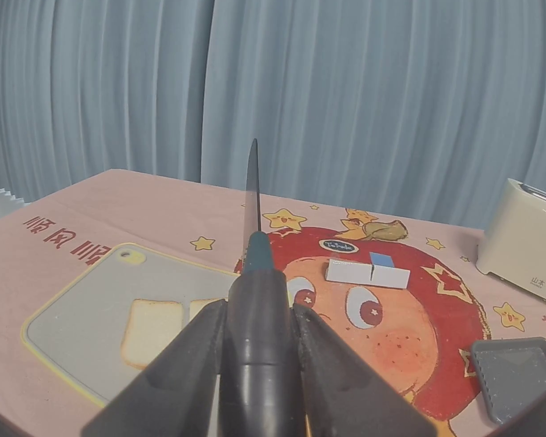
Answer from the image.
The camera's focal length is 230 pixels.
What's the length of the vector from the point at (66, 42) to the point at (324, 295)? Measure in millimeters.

Roughly 1854mm.

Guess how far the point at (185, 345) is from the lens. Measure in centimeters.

The point at (185, 345) sits about 6.5cm away.

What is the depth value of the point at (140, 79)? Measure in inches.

36.2in from the camera.

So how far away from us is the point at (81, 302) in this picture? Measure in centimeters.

Roughly 20.7cm from the viewpoint.

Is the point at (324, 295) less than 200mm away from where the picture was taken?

no

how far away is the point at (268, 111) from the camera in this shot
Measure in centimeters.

Around 91.1cm.

